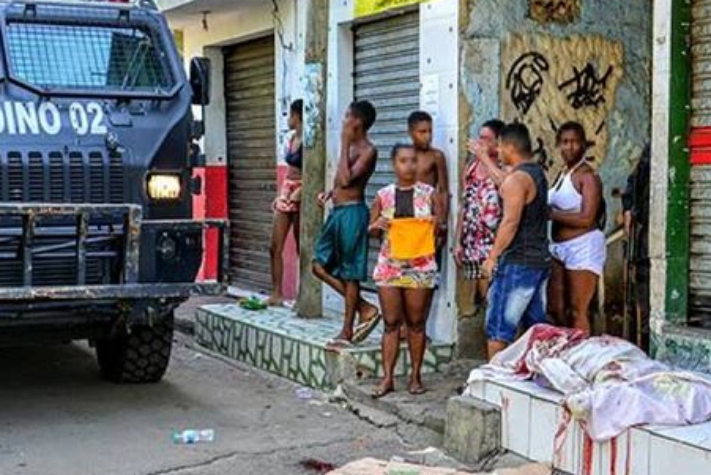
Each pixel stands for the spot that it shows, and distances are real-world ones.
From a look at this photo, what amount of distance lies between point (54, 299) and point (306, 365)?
6.93ft

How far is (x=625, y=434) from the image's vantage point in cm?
529

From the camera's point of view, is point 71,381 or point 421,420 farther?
point 71,381

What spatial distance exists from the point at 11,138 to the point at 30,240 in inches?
25.9

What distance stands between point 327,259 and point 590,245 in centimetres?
205

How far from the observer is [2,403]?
755 centimetres

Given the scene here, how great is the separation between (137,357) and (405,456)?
2416 millimetres

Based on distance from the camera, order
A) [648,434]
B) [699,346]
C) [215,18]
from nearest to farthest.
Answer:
[648,434] < [699,346] < [215,18]

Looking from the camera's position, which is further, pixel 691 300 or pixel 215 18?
pixel 215 18

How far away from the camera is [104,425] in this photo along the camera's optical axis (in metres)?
6.97

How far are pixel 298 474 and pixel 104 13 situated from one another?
141 inches

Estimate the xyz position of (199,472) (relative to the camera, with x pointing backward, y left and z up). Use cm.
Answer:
(-597, 79, -120)

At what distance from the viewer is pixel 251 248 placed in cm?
1263

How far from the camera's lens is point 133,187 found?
716 centimetres

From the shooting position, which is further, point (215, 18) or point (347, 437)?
point (215, 18)

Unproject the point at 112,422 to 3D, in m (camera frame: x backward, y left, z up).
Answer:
(-7.05, 1.46, -1.11)

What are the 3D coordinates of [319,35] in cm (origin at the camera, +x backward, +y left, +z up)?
(-904, 28, 155)

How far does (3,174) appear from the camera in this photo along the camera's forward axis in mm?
6784

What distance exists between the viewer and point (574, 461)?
220 inches

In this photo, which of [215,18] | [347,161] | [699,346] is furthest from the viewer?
[215,18]

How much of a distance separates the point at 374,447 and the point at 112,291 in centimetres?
178

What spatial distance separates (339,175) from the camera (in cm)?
834

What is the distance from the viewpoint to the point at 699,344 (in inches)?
257
